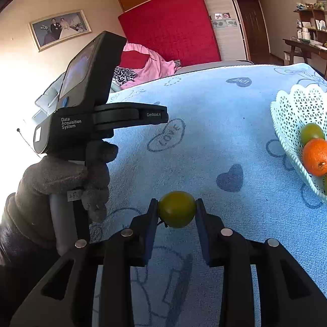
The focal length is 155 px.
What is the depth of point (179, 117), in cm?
27.4
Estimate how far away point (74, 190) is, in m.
0.111
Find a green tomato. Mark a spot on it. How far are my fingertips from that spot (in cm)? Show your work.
Where the fingertips would meet: pixel (176, 207), depth ≈ 12.9 cm
Green tomato: pixel (177, 209), depth ≈ 10.8 cm
Ahead = object depth - fingertip depth = 10.8 - 12.9 = -2.1 cm
Right of the fingertips ≈ 0.0 cm
Down from the fingertips ≈ -0.5 cm
Straight-line distance = √(ahead² + right² + down²) = √((-2.1)² + 0.0² + (-0.5)²) = 2.2 cm
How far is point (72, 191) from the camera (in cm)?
10.9
